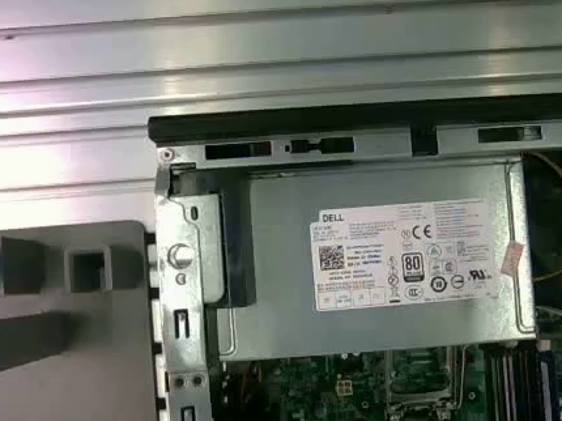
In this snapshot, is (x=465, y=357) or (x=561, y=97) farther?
(x=465, y=357)

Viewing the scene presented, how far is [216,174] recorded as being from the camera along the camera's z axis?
8.45 inches

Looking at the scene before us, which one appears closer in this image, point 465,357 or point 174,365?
point 174,365

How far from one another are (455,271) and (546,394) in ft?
0.57

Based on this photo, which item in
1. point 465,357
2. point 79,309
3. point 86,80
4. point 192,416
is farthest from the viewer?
point 86,80

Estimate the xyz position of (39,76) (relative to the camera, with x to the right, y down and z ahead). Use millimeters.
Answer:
(-178, -98, 404)

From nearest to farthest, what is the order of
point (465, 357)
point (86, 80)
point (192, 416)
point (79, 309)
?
point (192, 416), point (465, 357), point (79, 309), point (86, 80)

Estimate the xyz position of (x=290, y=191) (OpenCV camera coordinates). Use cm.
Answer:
(0.4, -0.8, 22.1)

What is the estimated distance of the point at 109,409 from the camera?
36.4cm

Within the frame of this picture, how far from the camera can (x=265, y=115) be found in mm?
212

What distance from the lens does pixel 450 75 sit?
0.39 metres

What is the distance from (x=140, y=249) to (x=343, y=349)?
0.21 meters

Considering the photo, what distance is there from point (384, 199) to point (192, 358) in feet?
0.34

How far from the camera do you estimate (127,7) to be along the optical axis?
40.7 centimetres

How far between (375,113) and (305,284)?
0.08 m

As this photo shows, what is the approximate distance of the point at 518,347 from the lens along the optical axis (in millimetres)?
333

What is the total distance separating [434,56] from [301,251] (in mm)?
242

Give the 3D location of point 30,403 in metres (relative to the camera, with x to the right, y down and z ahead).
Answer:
(-0.176, 0.136, 0.366)

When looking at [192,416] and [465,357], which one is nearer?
[192,416]

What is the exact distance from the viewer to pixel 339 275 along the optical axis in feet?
0.71

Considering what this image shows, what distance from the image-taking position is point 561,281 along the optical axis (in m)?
0.35

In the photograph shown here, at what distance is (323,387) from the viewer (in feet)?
1.14

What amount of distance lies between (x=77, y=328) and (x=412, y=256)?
26.1 centimetres
